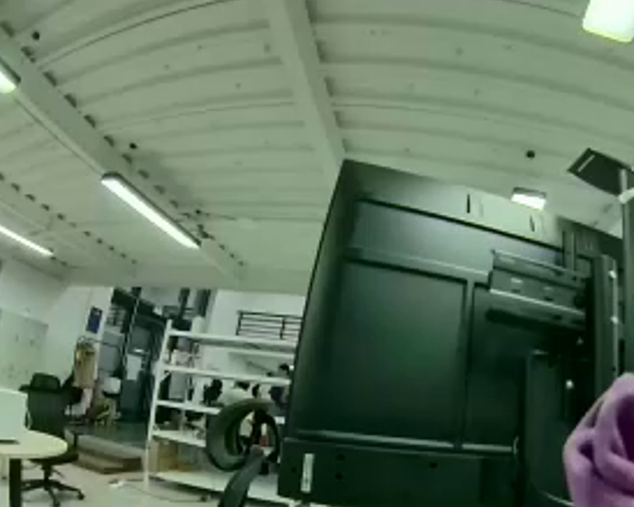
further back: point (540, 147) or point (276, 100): Point (276, 100)
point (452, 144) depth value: 2.22 metres
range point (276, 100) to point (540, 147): 1.61 metres
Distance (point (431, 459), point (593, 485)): 0.46 metres
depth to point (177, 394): 5.19 metres
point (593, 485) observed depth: 0.08 metres
